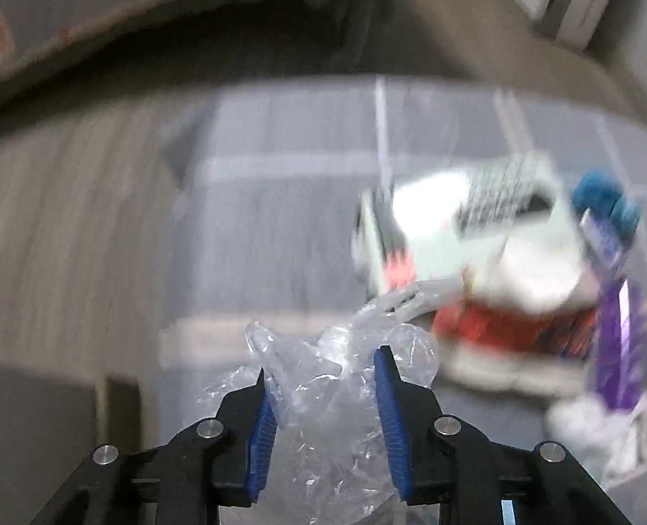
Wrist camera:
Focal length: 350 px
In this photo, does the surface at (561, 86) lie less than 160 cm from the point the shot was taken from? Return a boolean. true
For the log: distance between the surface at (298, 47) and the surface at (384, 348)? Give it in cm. ~75.4 cm
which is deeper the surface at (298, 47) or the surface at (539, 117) the surface at (298, 47)
